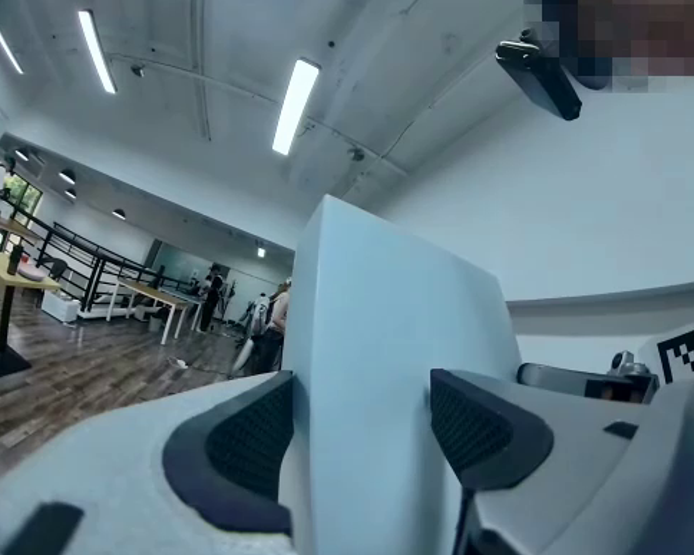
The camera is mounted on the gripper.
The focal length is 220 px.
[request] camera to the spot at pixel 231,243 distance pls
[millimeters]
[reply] approximately 5236 millimeters
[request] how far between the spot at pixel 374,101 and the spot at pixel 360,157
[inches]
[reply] approximately 24.3 inches
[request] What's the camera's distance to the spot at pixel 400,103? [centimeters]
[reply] approximately 176.1 centimeters
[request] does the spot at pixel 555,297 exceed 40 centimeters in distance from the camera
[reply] yes
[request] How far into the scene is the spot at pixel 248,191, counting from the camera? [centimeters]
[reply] approximately 319.9 centimeters
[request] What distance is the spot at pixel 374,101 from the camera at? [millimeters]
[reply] approximately 1814 millimeters
